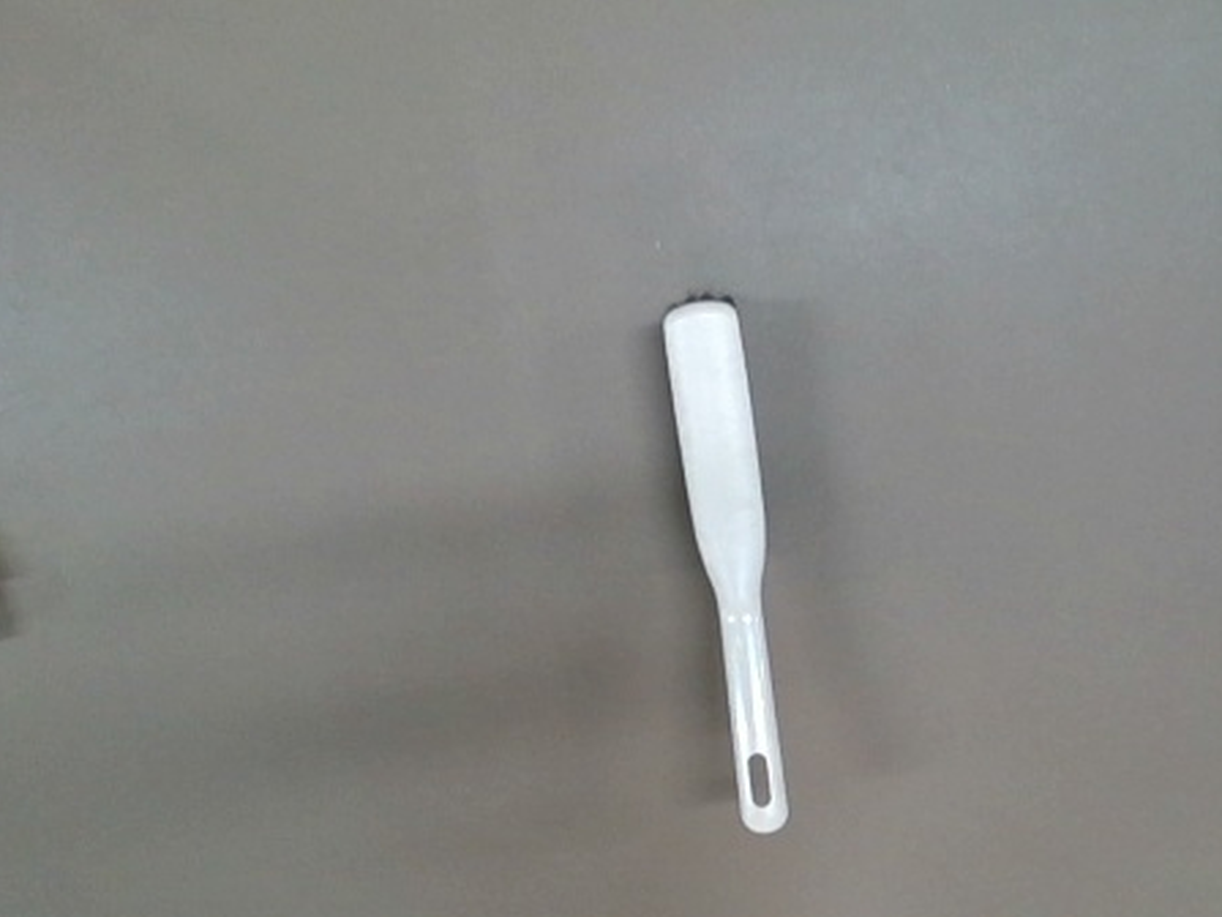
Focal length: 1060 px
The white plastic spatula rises 3.9cm from the work surface.
